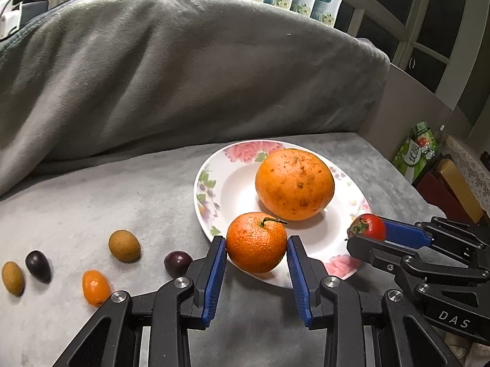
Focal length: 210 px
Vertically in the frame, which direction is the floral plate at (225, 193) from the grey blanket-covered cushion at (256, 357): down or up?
up
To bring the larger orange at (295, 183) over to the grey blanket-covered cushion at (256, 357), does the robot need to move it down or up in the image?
down
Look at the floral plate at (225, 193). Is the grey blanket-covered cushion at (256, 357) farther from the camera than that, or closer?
closer
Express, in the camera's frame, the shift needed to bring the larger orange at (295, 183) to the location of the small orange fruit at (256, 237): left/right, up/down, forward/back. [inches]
left by 1.2 / down by 1.1 / back by 2.5
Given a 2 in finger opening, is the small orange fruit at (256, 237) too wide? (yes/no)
no
